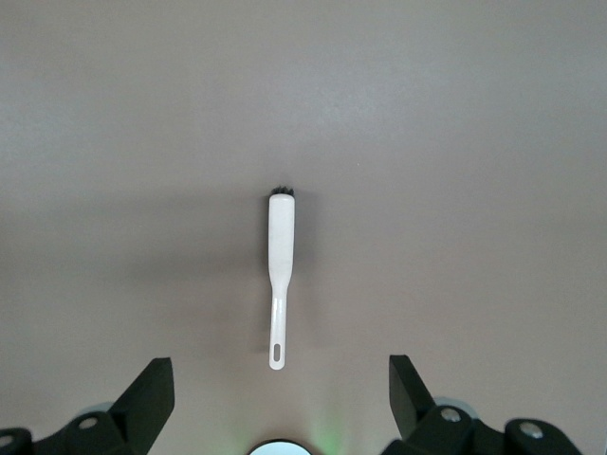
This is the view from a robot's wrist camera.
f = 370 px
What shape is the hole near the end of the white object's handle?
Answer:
A narrow, elongated oval
Find the real distance, not the image one, between pixel 282,24 and the brush at pixel 278,256. Roughly is fine.
Answer:
0.35 metres
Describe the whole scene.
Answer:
A white brush with dark bristles lies on a plain, greyish surface, with its handle pointing toward the bottom of the photo. Two black gripper fingers reach in from the lower corners, and part of a pale rounded object shows at the bottom edge between them. Soft shadows and a faint green glow fall on the surface.
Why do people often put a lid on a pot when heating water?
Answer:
A lid traps heat, so the water boils faster.
am i right that pixel 224,299 is further from camera than pixel 377,47
Answer:
yes
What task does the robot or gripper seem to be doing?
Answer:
Possibly getting ready to pick something up
For this image, determine the depth of the brush at pixel 278,256. Roughly is fine.
Answer:
0.57 metres
